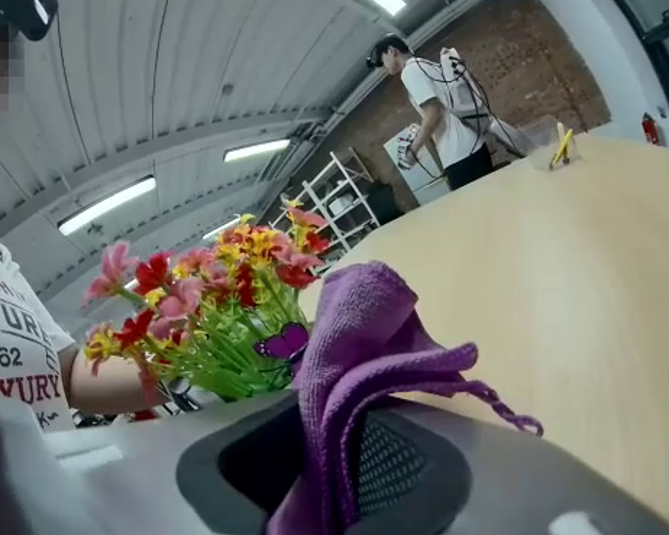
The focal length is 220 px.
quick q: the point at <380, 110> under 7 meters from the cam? Yes.
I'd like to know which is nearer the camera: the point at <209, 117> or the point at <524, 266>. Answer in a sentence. In the depth comparison of the point at <209, 117> and the point at <524, 266>, the closer one is the point at <524, 266>.
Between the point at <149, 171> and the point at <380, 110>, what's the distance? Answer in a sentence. The segment joining the point at <149, 171> and the point at <380, 110> has a length of 3.84 meters.
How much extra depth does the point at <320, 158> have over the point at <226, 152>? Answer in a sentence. Seen from the camera, the point at <320, 158> lies further off than the point at <226, 152> by about 2.03 meters.
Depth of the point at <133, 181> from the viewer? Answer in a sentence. The camera is separated from the point at <133, 181> by 2.22 meters.
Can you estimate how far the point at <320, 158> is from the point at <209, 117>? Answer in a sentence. The straight-line distance between the point at <209, 117> and the point at <320, 158> is 2.85 meters.
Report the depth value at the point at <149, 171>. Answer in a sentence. The point at <149, 171> has a depth from the camera of 2.32 meters.
